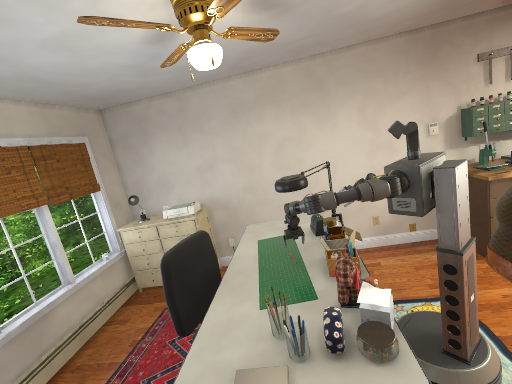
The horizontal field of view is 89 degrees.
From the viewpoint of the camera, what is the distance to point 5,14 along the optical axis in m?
1.211

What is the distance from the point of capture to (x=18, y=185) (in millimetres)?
2251

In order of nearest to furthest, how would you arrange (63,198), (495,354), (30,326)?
(495,354) → (30,326) → (63,198)

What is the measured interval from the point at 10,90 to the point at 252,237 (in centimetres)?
235.5

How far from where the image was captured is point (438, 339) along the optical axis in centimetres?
157.4

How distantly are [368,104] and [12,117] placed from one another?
3.572 meters

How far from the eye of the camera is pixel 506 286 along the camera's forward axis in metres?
2.224

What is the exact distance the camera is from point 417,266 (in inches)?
108.63

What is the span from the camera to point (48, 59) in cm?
174.1

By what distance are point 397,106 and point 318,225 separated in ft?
6.324

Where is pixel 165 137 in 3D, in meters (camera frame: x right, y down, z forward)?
(-1.186, -0.714, 3.397)

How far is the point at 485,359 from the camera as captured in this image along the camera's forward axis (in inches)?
55.10

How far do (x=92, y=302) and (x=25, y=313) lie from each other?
2.141 feet

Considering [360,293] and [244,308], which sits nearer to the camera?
[360,293]

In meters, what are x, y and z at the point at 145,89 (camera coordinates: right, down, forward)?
(-1.252, -1.161, 2.937)

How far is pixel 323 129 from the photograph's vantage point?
3.124 metres

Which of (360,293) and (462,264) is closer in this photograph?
(360,293)

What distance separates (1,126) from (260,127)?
246.2 centimetres

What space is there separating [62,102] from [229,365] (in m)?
3.100

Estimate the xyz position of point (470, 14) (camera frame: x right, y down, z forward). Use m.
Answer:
(2.223, -1.839, 2.687)

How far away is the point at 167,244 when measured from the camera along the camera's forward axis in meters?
3.220

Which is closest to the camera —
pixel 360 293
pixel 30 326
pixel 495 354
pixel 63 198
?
pixel 360 293
